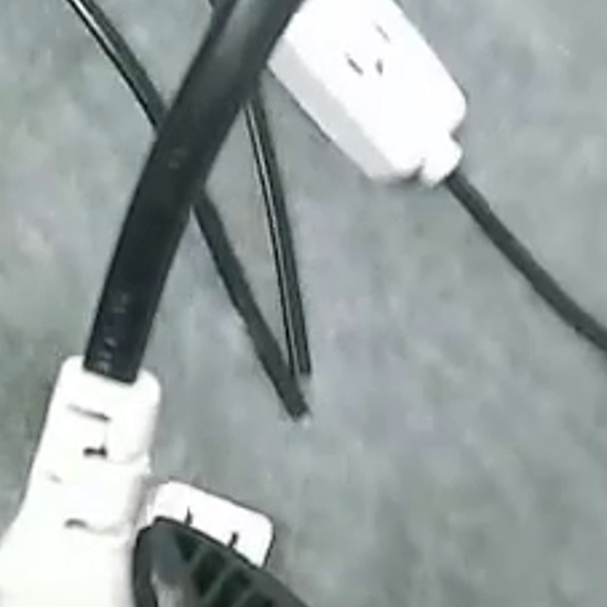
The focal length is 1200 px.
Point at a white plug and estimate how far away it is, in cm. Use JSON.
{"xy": [356, 62], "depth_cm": 30.4}
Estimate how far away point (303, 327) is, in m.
0.312
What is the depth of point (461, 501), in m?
0.315
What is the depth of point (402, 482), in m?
0.312
